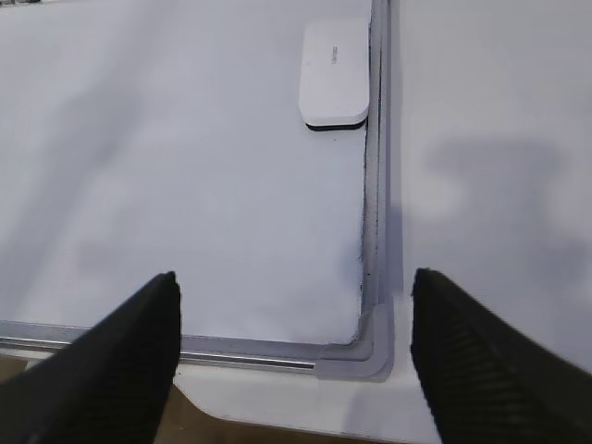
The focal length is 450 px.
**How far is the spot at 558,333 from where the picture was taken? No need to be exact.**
The spot at 558,333 sits about 0.30 m away.

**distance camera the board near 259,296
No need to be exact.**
I'd say 0.34 m.

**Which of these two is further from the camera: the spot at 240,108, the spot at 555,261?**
That's the spot at 240,108.

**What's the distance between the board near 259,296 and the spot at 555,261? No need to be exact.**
Looks like 0.21 m.

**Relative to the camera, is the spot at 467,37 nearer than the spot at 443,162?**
no

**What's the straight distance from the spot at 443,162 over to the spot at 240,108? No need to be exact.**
They're about 0.20 m apart.

